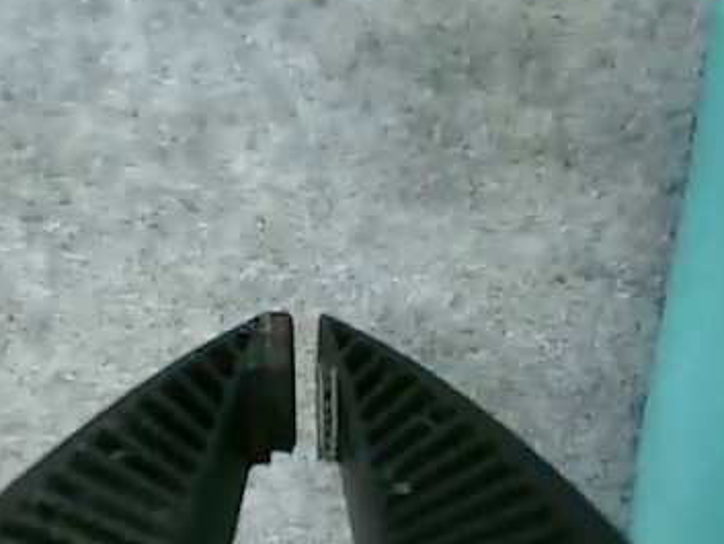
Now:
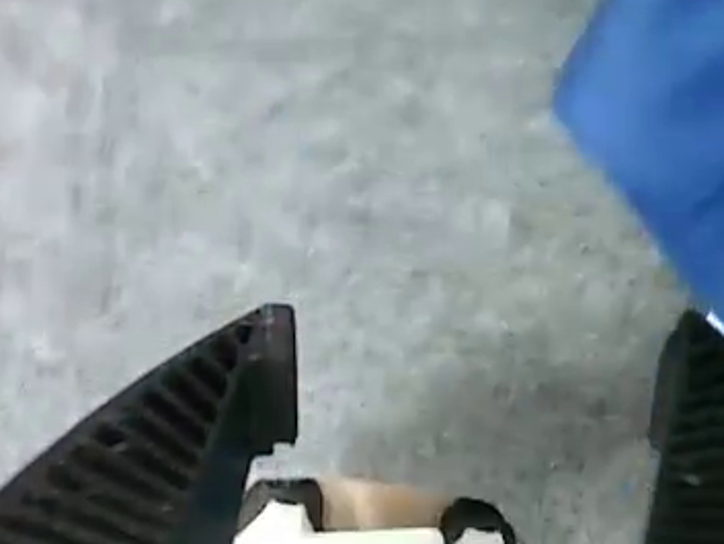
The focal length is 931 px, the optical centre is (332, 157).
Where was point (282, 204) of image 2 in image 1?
out of view
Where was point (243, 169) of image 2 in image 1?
out of view
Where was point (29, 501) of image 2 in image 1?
on the gripper
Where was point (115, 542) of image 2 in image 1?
on the gripper
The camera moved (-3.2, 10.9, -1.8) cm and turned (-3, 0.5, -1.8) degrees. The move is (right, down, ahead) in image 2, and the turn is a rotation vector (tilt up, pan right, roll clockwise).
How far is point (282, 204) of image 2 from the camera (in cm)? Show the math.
Same point in image 1: out of view, so can't triangulate
Depth ≈ 22.3 cm
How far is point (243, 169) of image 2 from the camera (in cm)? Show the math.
Same point in image 1: out of view, so can't triangulate
Depth ≈ 21.9 cm
